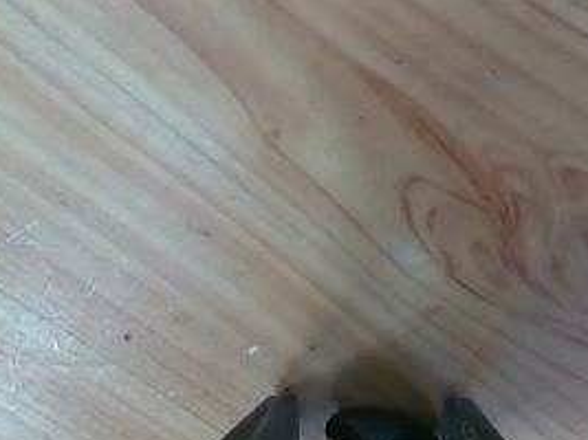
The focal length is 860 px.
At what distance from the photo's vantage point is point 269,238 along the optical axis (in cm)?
12.9

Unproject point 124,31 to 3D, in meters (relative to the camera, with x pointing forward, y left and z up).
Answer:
(0.114, 0.021, 0.023)

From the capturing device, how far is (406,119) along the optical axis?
11.5 cm

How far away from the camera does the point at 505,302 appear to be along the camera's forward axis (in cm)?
13.0

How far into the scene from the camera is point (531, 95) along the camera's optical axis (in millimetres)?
110

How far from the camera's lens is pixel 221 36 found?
0.369ft

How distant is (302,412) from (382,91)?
0.208 ft

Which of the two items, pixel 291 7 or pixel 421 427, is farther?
pixel 421 427

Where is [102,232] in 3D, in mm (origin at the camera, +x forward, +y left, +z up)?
(133, 28, -2)

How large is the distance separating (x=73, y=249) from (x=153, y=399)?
0.03 m

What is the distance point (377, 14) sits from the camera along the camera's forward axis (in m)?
0.11

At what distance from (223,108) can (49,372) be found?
6.3 cm

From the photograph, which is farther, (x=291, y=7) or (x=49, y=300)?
(x=49, y=300)

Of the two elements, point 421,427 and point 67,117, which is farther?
point 421,427

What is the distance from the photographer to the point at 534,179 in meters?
0.12

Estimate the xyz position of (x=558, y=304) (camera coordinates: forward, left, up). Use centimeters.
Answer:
(12.9, -4.1, -1.3)

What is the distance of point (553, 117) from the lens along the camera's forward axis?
0.366ft

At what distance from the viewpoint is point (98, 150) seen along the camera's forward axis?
4.91 inches

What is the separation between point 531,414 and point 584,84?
0.06m

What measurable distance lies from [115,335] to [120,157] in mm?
35
